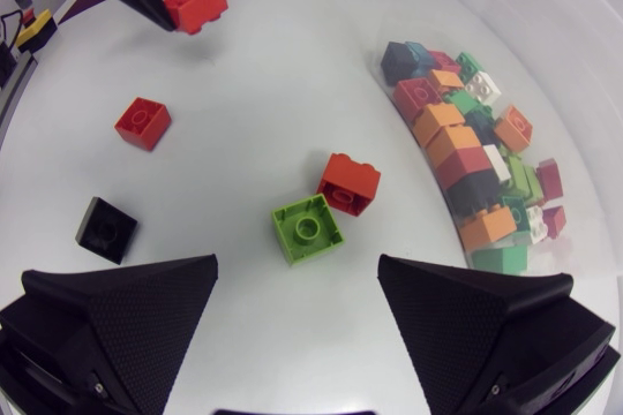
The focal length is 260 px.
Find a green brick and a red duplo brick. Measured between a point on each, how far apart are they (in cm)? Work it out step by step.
Green brick: at (307, 231), depth ≈ 15.0 cm
Red duplo brick: at (348, 185), depth ≈ 14.4 cm
Gap in the image plane ≈ 3.5 cm
Depth gap = 15.0 - 14.4 = 0.6 cm
Straight-line distance = √(gap in the image plane² + depth gap²) = √(3.5² + 0.6²) = 3.6 cm
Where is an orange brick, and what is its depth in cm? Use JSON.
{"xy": [441, 115], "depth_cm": 16.2}
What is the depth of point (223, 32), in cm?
23.9
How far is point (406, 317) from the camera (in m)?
0.08
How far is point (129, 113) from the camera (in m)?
0.17
